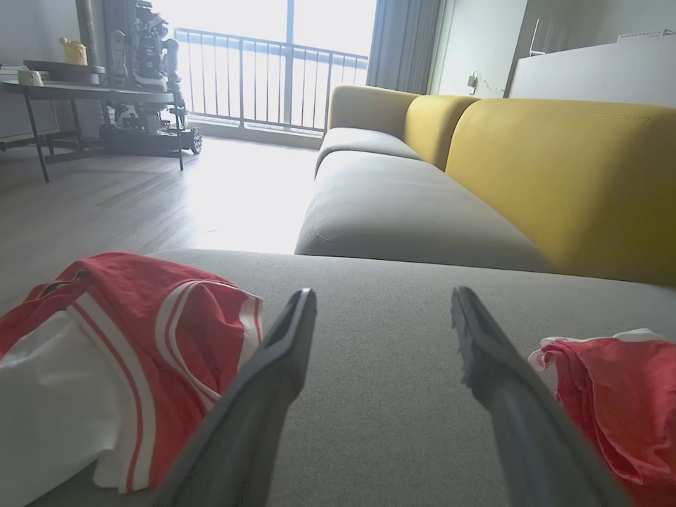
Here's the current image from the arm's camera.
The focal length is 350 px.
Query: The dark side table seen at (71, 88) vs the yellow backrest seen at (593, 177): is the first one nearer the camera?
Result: No.
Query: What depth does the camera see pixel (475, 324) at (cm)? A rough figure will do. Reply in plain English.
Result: The camera is 8 centimeters from pixel (475, 324).
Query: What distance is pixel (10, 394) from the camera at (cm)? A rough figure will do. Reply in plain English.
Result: The depth is 22 centimeters.
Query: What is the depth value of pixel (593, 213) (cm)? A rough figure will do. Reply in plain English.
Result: Maybe 65 centimeters.
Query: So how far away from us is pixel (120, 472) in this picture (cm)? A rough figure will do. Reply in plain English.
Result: About 22 centimeters from the camera.
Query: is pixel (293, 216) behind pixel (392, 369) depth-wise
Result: Yes.
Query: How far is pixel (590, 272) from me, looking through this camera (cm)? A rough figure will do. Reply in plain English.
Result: I'd say 68 centimeters.
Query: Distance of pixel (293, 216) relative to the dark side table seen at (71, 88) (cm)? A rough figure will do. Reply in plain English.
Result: ~133 centimeters
